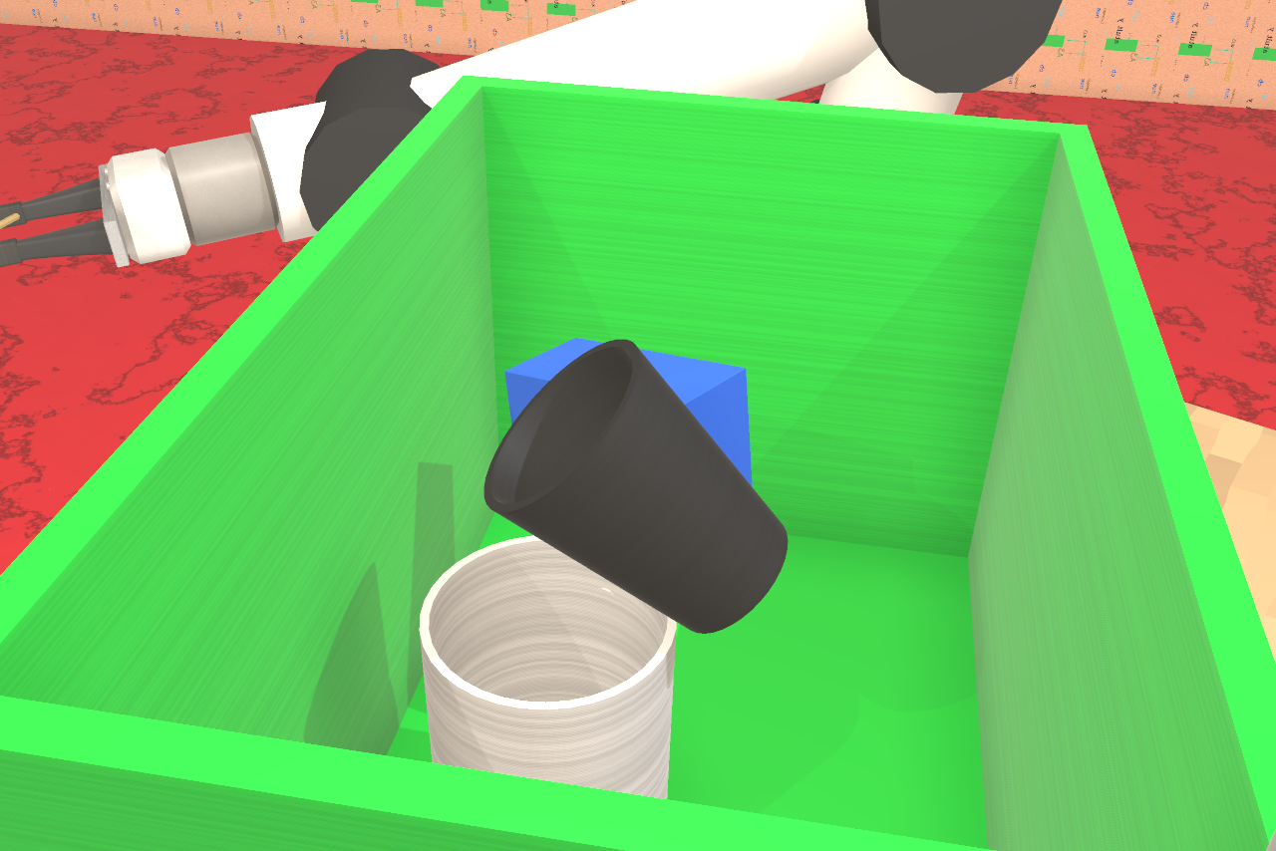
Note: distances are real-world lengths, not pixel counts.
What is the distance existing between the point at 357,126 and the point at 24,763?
1.593 ft

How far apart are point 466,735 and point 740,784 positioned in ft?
0.485

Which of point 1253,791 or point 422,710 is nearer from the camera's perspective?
point 1253,791

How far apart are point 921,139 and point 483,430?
0.240 metres

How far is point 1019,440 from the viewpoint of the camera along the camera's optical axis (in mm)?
509

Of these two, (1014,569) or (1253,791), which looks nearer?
(1253,791)

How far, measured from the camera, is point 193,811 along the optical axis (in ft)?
0.737

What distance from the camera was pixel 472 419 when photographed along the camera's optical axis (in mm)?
575

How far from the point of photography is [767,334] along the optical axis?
0.570 meters

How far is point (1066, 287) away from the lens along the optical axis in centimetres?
44.9

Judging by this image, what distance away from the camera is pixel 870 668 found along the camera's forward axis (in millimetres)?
553

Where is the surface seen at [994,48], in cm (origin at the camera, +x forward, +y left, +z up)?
(62.5, -17.7, 18.7)

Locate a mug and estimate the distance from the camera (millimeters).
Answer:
(546, 653), 471 millimeters

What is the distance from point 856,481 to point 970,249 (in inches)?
5.13

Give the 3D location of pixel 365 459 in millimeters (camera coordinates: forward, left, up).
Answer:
(441, 96, -12)

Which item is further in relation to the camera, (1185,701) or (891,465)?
(891,465)

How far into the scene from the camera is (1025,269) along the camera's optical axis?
53.2 centimetres

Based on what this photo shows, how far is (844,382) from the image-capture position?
1.893ft
